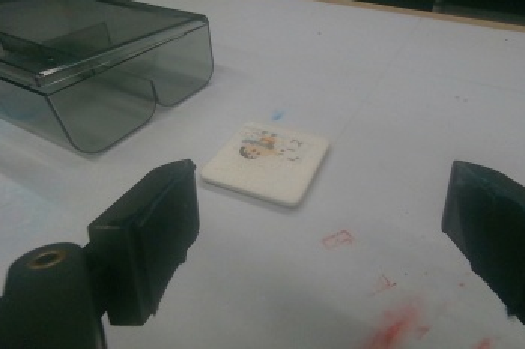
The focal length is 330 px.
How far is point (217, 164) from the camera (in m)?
0.18
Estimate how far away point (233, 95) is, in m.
0.24
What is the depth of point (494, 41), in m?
0.34
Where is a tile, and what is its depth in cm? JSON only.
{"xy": [267, 163], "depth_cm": 18.4}
